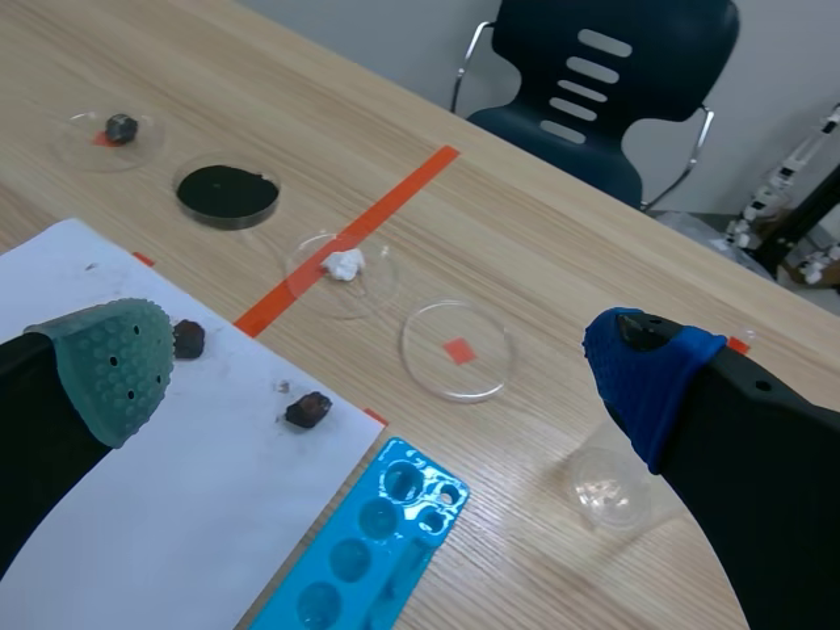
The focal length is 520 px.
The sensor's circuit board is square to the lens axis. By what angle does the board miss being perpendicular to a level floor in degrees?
About 51°

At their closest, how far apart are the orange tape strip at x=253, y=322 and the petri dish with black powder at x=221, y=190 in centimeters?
About 5.1 cm

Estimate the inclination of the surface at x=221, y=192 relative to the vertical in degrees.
About 87°

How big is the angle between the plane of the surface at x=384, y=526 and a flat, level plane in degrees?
About 7°

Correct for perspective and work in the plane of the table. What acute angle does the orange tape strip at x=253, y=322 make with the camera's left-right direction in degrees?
About 58°

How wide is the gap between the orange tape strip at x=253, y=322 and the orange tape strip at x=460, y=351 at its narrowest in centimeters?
About 11.5 cm

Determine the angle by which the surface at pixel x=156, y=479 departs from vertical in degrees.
About 90°

